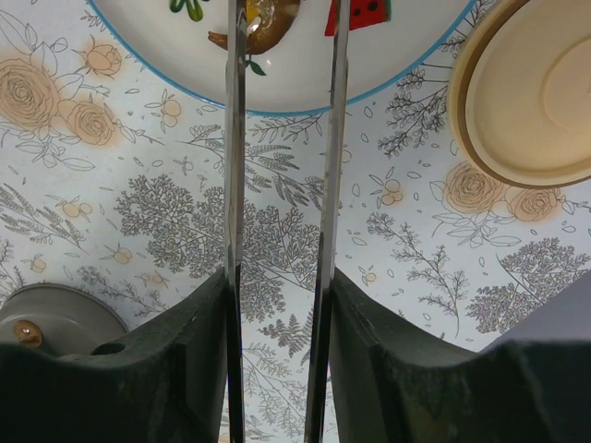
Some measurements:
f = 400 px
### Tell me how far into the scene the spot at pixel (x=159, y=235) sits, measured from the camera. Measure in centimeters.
27.7 centimeters

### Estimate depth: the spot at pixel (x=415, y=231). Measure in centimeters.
27.1 centimeters

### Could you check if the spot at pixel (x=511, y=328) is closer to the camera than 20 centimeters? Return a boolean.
false

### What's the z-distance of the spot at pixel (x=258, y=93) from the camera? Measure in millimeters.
214 millimeters

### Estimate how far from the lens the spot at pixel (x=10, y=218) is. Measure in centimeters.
27.2 centimeters

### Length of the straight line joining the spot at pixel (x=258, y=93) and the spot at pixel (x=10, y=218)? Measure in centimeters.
20.1 centimeters

